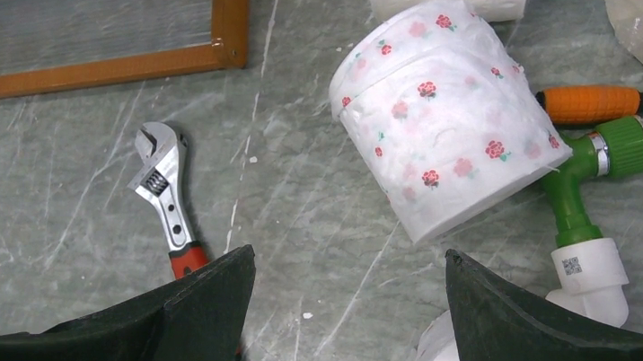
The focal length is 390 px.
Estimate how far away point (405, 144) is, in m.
0.217
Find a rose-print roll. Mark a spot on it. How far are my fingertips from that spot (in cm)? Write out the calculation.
Where the fingertips would meet: pixel (346, 256), depth ~ 14.9 cm
Rose-print roll: pixel (440, 114), depth ~ 20.7 cm
Forward = object depth - fingertip depth = 20.7 - 14.9 = 5.8 cm
Right of the fingertips ~ 4.8 cm
Down from the fingertips ~ -6.8 cm
Total distance = sqrt(forward**2 + right**2 + down**2) = sqrt(5.8**2 + 4.8**2 + (-6.8)**2) = 10.1 cm
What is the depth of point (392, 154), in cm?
22.3
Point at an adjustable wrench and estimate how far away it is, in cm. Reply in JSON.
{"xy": [160, 142], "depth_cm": 35.2}
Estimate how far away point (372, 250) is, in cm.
31.3
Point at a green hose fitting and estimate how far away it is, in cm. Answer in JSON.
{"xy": [615, 151], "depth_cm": 24.8}
